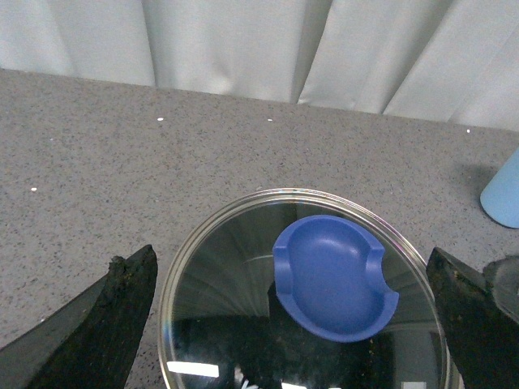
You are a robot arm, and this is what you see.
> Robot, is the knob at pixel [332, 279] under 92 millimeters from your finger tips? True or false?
True
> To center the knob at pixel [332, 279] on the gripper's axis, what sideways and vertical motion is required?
Right by 23 millimeters, down by 39 millimeters
